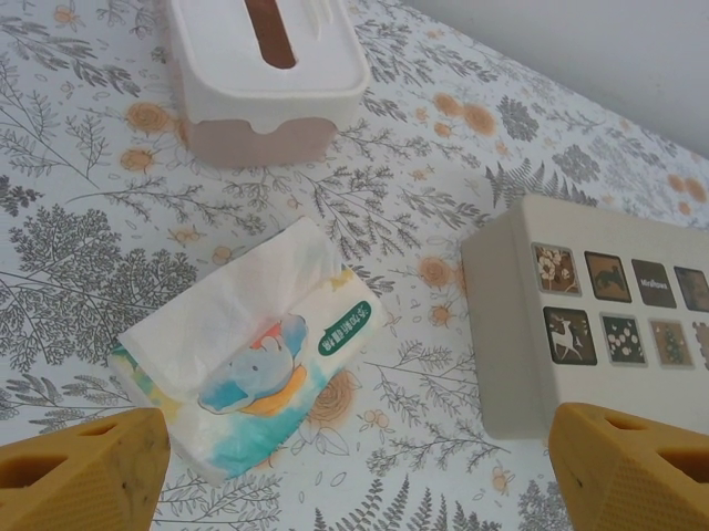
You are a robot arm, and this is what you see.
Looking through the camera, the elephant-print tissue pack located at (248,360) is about 23.4 centimetres away.
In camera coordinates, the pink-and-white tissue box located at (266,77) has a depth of 27.8 centimetres.
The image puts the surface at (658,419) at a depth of 29.8 centimetres.
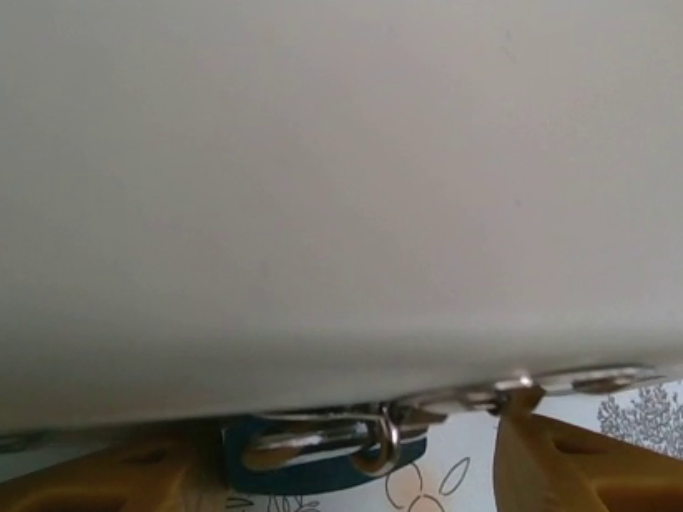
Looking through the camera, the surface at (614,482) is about 7.3 centimetres away.
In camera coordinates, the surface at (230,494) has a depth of 10.7 centimetres.
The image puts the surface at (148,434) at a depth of 8.8 centimetres.
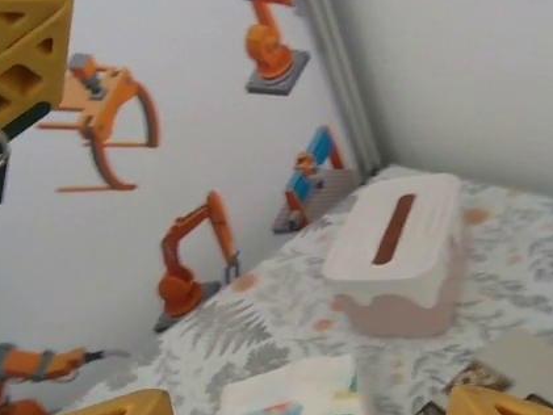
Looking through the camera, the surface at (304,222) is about 91.2 centimetres away.
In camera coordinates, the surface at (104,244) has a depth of 73.6 centimetres.
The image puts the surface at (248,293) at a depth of 72.8 centimetres.
